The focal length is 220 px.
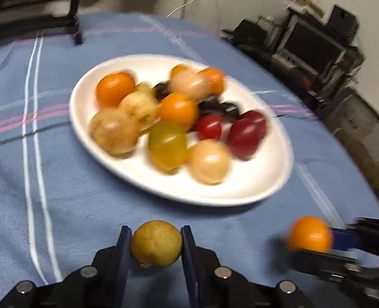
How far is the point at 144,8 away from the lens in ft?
3.192

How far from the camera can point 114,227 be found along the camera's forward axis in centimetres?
14.6

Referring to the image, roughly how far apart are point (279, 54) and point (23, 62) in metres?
1.621

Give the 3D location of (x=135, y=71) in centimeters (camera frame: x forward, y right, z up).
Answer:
(28.1, -7.2, 11.7)

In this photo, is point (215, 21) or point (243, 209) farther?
point (215, 21)

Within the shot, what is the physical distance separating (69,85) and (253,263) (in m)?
0.295

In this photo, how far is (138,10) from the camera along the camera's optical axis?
3.161 feet

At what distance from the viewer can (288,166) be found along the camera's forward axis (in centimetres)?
21.7

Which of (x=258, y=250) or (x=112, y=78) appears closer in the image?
(x=258, y=250)

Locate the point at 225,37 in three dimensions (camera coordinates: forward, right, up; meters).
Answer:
(1.343, 0.274, 0.817)

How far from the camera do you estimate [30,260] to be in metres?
0.102

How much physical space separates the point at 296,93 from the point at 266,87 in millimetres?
694

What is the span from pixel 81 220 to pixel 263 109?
0.895ft

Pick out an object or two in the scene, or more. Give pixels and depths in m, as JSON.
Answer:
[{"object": "yellow-brown fruit", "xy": [155, 247], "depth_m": 0.099}]

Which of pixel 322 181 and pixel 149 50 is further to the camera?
pixel 149 50

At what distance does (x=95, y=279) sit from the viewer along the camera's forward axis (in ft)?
0.215

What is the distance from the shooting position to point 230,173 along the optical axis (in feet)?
0.721

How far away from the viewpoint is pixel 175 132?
7.06 inches
